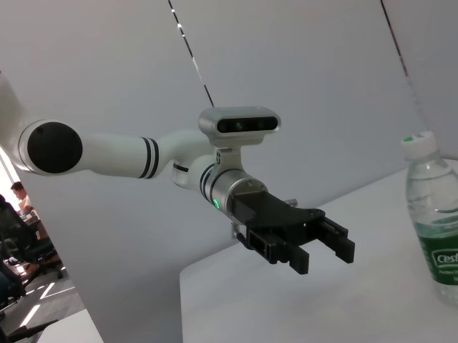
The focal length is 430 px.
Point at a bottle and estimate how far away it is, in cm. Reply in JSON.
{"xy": [434, 215], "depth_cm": 42.1}
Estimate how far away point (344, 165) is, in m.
0.933
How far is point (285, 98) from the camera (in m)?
0.895
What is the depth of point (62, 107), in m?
0.841
